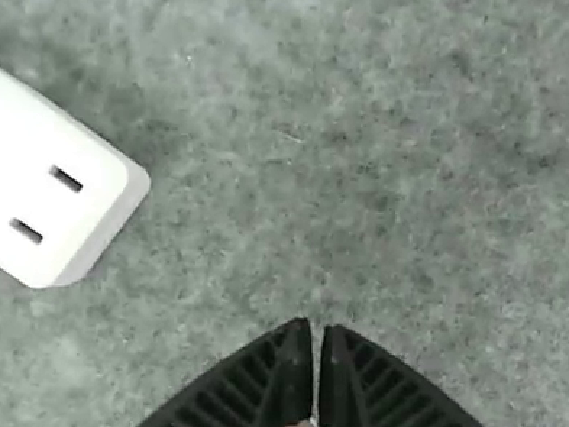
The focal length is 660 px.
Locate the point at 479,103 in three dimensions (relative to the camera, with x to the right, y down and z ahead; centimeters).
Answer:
(4.5, -2.5, 14.8)

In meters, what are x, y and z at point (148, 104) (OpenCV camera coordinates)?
(-0.029, -0.024, 0.148)

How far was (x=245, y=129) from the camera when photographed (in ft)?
0.48

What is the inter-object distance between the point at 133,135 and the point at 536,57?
93mm

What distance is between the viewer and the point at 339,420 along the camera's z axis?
0.12 m

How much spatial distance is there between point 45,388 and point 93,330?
0.052 ft

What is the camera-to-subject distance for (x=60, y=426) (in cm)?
14.8

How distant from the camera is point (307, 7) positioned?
148mm

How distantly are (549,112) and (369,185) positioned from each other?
0.04m

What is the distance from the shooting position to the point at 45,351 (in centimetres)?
14.7

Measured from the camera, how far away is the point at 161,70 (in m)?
0.15

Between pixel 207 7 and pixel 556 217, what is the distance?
0.09 meters

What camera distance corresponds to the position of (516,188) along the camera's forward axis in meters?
0.15

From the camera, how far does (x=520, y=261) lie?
0.15 metres

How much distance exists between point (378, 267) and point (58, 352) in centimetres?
7.2

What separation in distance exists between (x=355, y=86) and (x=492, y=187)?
3.9 centimetres

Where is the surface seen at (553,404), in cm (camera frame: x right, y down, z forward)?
(6.3, 4.5, 14.9)

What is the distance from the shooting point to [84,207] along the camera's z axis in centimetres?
13.1
